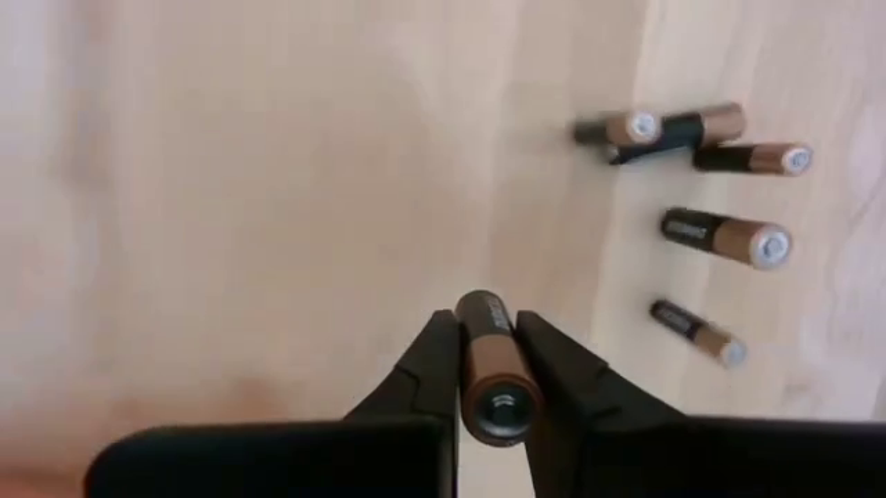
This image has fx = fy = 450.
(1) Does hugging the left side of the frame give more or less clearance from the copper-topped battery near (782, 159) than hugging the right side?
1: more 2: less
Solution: 1
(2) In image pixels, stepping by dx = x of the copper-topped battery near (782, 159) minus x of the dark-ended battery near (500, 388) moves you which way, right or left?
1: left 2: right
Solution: 2
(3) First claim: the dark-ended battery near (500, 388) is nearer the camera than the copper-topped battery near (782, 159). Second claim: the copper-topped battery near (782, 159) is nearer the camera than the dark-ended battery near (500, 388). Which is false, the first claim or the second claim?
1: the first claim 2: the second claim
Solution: 2
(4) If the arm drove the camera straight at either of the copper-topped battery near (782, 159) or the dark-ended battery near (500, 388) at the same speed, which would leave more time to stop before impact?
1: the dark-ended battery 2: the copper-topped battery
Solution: 2
